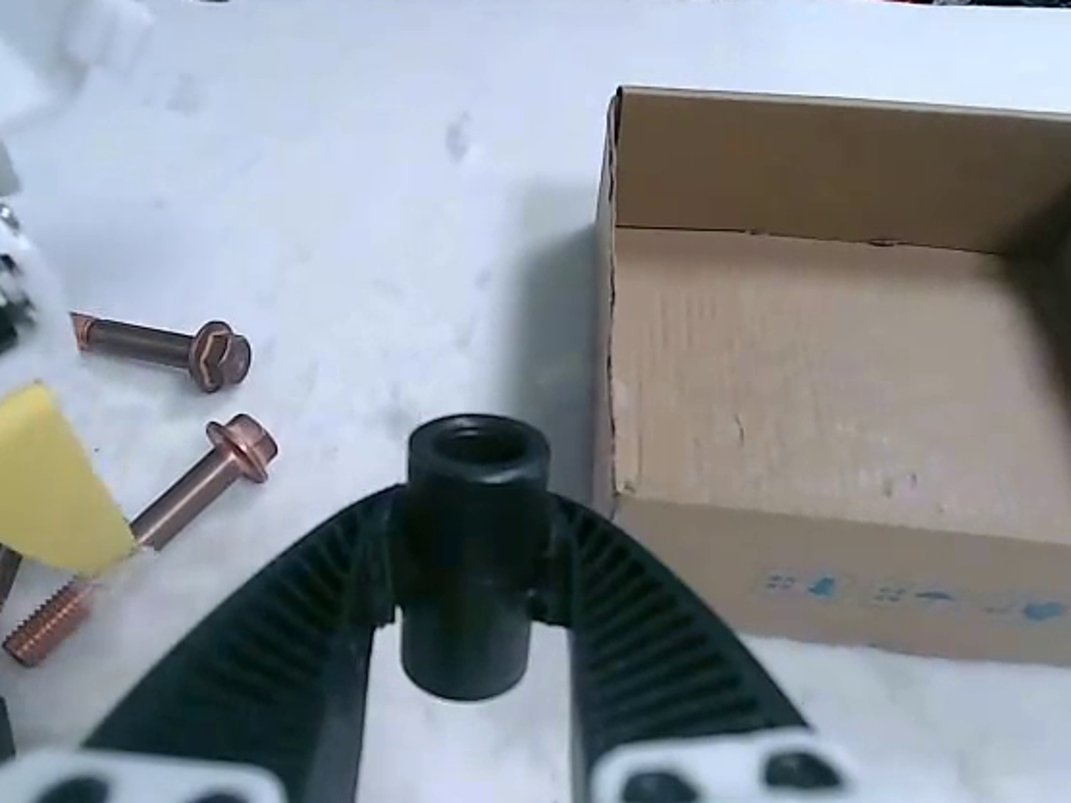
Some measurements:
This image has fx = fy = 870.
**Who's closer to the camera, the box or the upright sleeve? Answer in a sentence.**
Between the box and the upright sleeve, the one more in the foreground is the upright sleeve.

